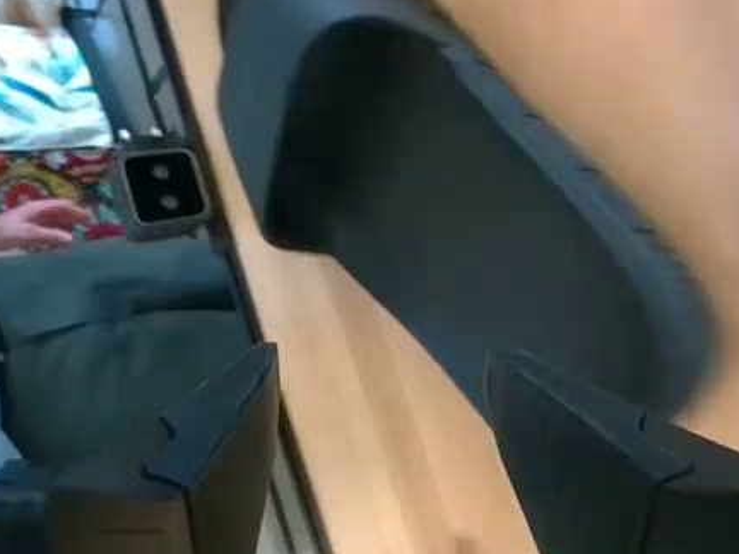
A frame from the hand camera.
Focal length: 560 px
From where this photo was taken, how far away is pixel (700, 16)?
13.8 cm.
What depth would a depth sensor at the camera report for pixel (503, 175)?
About 18.0 cm from the camera.
I'd like to know the distance between pixel (703, 4) and pixel (430, 229).
Close to 10.3 cm.
